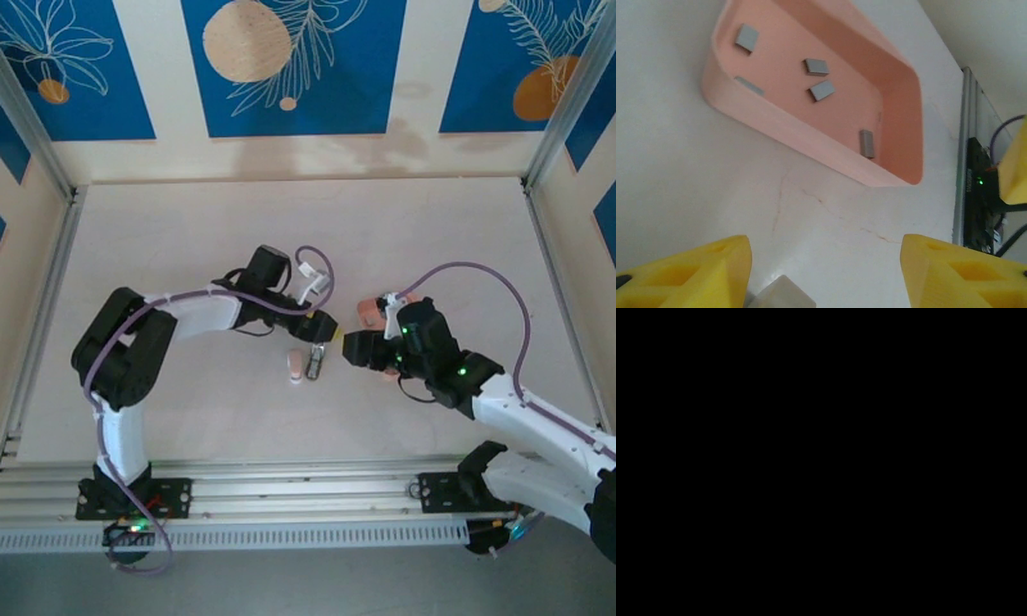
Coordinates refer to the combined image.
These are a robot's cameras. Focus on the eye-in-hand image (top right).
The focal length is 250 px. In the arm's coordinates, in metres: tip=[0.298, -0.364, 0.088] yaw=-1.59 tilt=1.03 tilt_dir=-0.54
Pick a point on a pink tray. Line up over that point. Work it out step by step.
Pink tray: pixel (809, 137)
Where the gripper would land: (747, 250)
Gap right in the image ≈ 0.018 m
Gap up in the image ≈ 0.064 m
Image right, in the arm's axes = (cos(yaw), sin(yaw)) = (cos(-1.59), sin(-1.59)) = (-0.019, -1.000)
Image up, in the arm's axes = (-sin(yaw), cos(yaw)) = (1.000, -0.019)
Move = gap right × image right + gap up × image up = 0.018 × (-0.019, -1.000) + 0.064 × (1.000, -0.019) = (0.064, -0.019) m
New position = tip + move = (0.298, -0.364) + (0.064, -0.019) = (0.362, -0.383) m
Distance to move = √(0.064² + (-0.019)²) = 0.067 m
Lined up already (within 0.02 m)? 0.067 ≥ 0.02, so no
